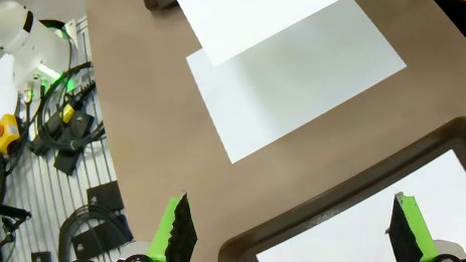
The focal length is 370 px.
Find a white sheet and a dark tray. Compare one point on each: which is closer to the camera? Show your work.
White sheet: pixel (283, 83), depth ≈ 49.1 cm
Dark tray: pixel (462, 135), depth ≈ 40.6 cm
Comparison: 40.6 < 49.1
Closer to the camera: dark tray
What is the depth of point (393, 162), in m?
0.414
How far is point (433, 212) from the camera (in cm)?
38.0
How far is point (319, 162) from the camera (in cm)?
43.8
